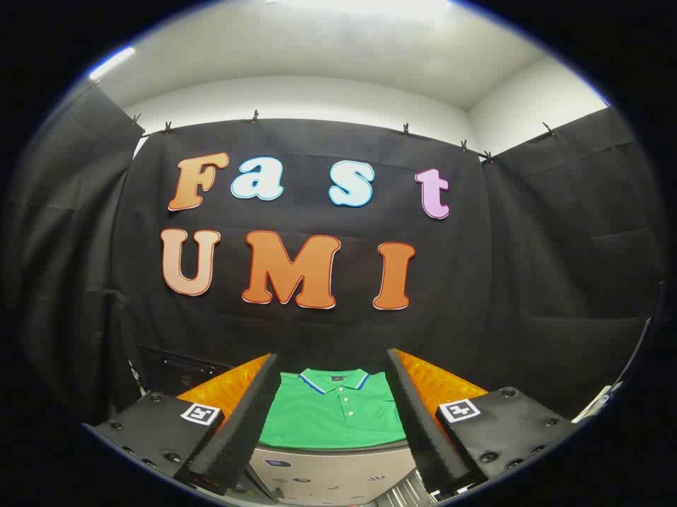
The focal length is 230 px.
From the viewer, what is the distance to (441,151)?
1203 mm

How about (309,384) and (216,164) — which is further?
(216,164)

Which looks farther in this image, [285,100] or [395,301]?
[285,100]

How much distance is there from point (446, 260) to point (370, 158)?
29.04 inches

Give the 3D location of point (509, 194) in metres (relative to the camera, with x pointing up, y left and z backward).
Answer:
(0.441, -1.105, -1.103)

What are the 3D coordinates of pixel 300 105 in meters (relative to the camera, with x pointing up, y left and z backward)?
(1.280, 0.275, -1.329)

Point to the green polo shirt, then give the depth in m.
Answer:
(333, 415), 0.455 m

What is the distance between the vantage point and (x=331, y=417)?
1.458 feet

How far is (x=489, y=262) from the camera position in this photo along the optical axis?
1141mm

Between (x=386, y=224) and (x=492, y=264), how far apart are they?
0.760 metres

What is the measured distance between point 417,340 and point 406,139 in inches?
51.17

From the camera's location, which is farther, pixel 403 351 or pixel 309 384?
pixel 403 351

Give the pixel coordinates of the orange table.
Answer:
(441,383)

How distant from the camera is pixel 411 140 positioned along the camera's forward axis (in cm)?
117.3

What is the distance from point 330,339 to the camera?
96.7 cm

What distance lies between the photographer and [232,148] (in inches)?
39.24

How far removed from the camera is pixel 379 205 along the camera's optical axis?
1069 mm

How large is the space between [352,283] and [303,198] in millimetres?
499

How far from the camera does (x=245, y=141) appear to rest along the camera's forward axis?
1013 mm
